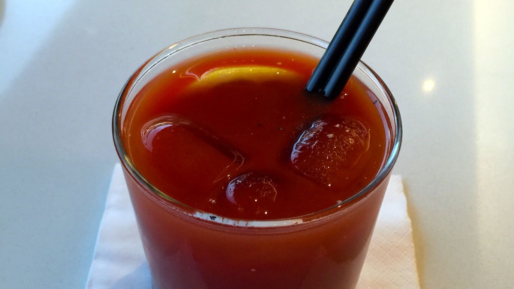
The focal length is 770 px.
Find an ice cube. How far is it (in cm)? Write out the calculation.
Position in the image: (189, 151)
Edge pixels: (141, 130), (233, 173)
Size in the image = √((233 - 141)² + (173 - 130)²) = 102 px
Actual size ≈ 2.9 cm
Depth = focal length · actual size / size in the image = 770 · 2.9 / 102 = 21.9 cm
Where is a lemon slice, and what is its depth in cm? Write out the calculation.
Position in the image: (243, 74)
Edge pixels: (191, 84), (298, 73)
Size in the image = √((298 - 191)² + (84 - 73)²) = 108 px
Actual size ≈ 3.5 cm
Depth = focal length · actual size / size in the image = 770 · 3.5 / 108 = 25.0 cm
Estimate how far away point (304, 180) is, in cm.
21.6
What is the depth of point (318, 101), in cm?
24.2
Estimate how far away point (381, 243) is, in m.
0.274
